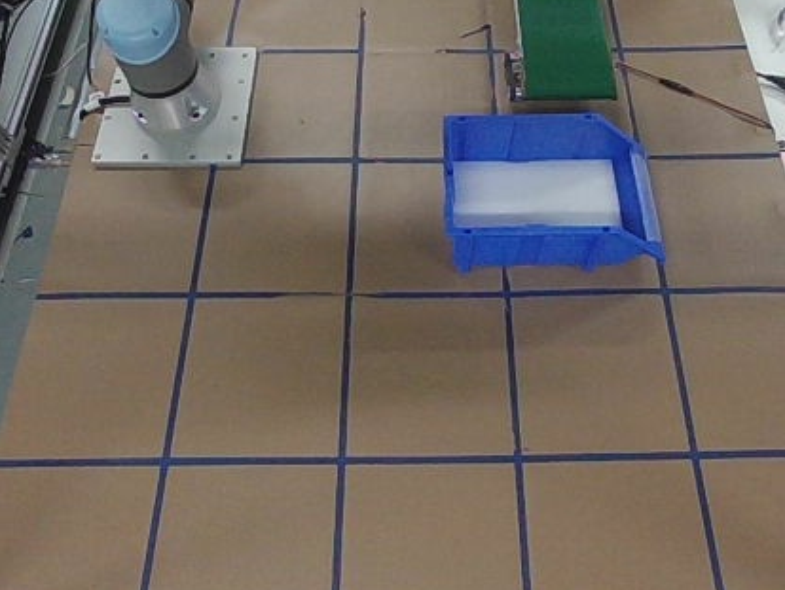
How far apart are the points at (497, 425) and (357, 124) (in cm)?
55.3
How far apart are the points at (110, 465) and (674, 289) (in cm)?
83.9
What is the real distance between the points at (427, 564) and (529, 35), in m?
0.837
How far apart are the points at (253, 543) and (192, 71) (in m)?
0.703
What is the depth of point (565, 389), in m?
0.989
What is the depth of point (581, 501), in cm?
91.6
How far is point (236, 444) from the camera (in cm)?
95.6
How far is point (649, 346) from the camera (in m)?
1.017
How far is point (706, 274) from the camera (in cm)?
107.0
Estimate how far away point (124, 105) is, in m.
1.214
